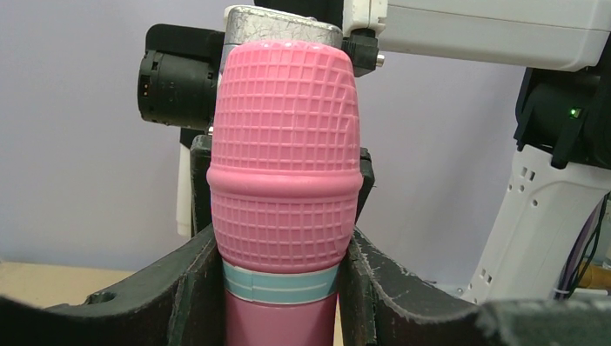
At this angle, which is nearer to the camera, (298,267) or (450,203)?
(298,267)

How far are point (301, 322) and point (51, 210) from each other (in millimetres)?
791

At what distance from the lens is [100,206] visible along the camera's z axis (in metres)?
0.673

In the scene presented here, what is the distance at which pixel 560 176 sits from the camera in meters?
0.304

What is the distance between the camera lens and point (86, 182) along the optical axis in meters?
0.658

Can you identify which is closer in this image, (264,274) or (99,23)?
(264,274)

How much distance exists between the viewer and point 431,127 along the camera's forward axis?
23.74 inches

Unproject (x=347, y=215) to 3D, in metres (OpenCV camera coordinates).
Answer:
(0.012, 0.012, 0.106)

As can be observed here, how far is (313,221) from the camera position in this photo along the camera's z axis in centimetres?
9.8

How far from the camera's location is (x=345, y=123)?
0.102 metres

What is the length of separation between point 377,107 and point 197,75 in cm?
40.3

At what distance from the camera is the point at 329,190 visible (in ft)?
0.321

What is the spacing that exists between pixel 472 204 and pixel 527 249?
0.323 meters

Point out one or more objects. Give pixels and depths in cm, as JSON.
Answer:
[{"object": "pink microphone", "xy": [285, 162], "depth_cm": 9.5}]

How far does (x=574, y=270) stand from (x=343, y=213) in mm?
707

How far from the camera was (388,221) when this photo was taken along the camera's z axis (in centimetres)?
66.3

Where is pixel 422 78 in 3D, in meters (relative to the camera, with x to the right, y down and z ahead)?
(0.182, -0.147, 0.577)

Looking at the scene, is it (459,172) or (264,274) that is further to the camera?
(459,172)
